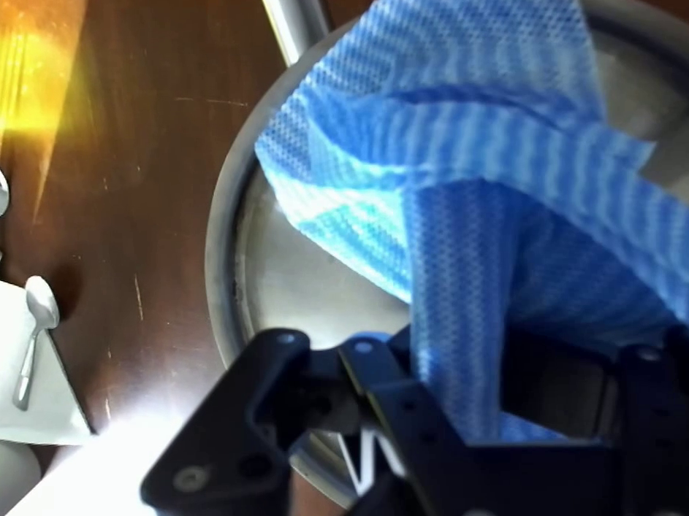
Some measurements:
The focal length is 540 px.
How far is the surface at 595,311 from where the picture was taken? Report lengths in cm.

13.2 cm.

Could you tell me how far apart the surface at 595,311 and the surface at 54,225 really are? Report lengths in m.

0.399 m.

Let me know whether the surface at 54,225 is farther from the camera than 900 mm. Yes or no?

No.

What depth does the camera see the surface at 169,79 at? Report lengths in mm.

338 mm.

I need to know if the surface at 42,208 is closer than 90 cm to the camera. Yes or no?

Yes.

